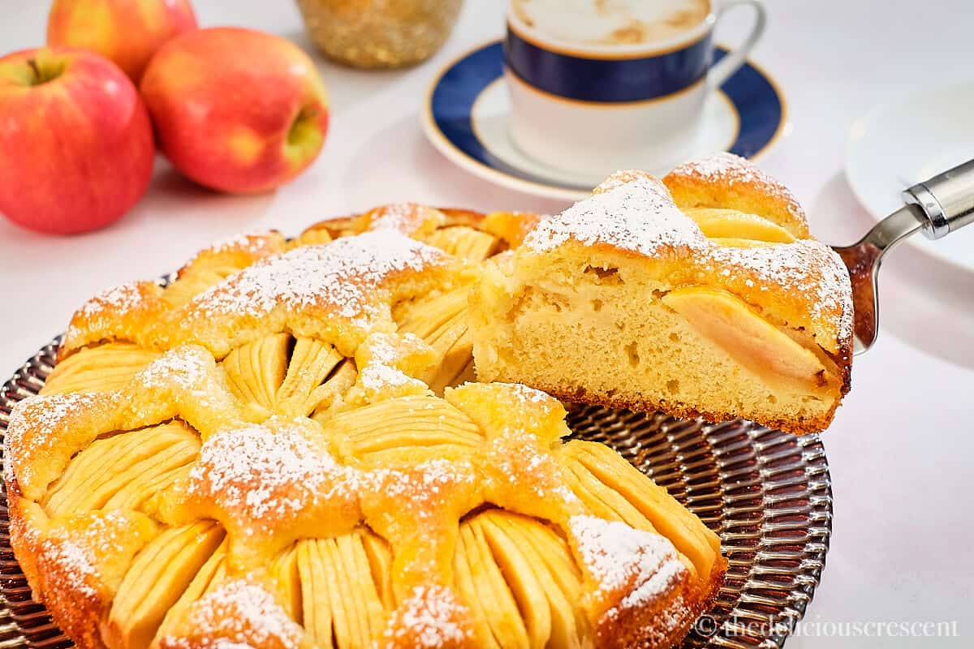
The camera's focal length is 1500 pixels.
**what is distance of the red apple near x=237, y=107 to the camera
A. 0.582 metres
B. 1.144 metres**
A.

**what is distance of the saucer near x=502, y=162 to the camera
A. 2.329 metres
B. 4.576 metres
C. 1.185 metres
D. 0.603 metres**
D.

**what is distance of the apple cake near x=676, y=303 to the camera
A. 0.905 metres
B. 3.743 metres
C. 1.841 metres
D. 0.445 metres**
D.

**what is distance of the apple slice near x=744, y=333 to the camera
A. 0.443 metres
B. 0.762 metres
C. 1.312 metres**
A.

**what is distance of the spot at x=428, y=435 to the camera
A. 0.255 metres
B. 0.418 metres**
B.

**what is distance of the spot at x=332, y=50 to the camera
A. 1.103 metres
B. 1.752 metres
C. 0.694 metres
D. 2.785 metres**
C.

